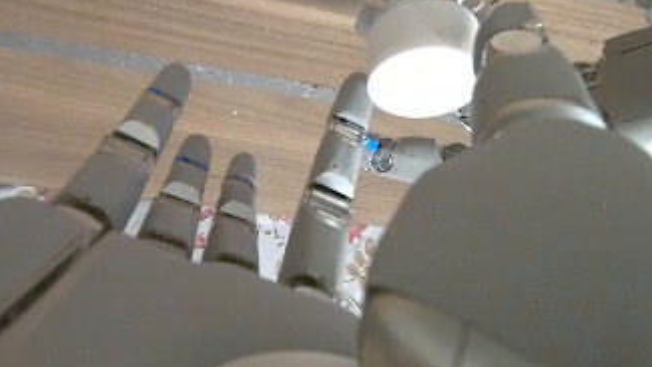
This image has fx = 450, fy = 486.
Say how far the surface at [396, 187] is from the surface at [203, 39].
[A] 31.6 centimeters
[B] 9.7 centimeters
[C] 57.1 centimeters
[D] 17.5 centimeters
[A]
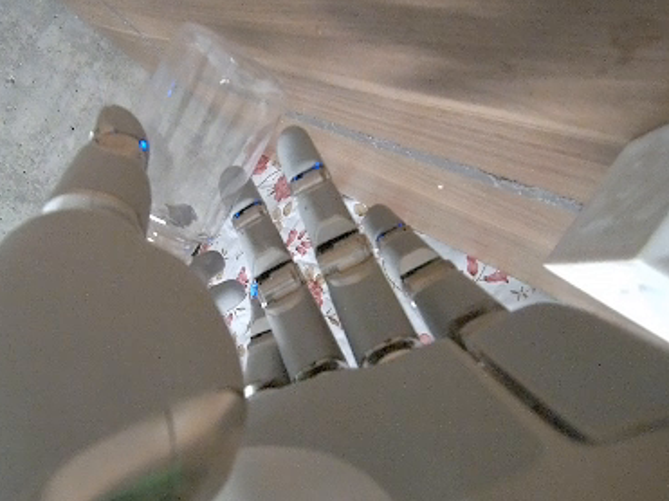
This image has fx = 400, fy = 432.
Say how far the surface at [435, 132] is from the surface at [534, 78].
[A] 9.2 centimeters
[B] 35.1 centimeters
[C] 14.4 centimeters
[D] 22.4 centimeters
[A]
